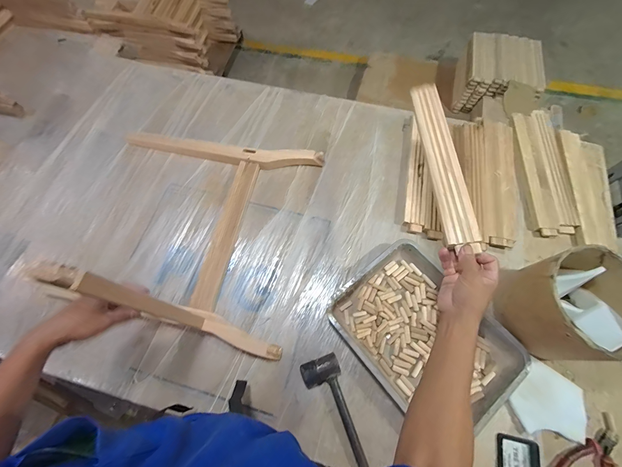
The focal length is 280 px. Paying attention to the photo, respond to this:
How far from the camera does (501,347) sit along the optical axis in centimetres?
65.7

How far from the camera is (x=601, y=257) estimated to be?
583 millimetres

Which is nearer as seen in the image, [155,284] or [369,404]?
[369,404]

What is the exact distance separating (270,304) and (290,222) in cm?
23.1

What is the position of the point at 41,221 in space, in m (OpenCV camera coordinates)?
(-0.759, -0.033, 0.802)

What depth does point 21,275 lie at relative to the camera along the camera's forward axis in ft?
2.416

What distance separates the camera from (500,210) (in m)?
0.759

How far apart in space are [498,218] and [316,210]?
0.480 m

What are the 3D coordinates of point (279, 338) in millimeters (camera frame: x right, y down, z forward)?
(-77, 252, 687)

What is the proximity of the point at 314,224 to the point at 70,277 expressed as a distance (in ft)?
1.843

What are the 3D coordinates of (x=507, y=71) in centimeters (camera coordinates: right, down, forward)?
(111.6, -91.8, 161.2)

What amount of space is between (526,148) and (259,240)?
0.835 meters

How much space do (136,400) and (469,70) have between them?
2086 millimetres

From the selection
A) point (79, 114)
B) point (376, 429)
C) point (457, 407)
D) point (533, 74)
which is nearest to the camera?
point (457, 407)

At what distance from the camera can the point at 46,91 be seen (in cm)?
107.3

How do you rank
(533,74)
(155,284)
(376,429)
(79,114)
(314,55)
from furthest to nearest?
(314,55)
(533,74)
(79,114)
(155,284)
(376,429)

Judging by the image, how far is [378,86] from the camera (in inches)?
77.20

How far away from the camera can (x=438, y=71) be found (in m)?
1.947

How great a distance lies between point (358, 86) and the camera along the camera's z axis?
208.6 centimetres

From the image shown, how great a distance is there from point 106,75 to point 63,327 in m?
1.002

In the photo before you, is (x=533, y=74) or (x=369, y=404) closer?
(x=369, y=404)

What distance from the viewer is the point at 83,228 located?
0.796 meters

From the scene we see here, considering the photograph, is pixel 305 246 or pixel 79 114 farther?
pixel 79 114
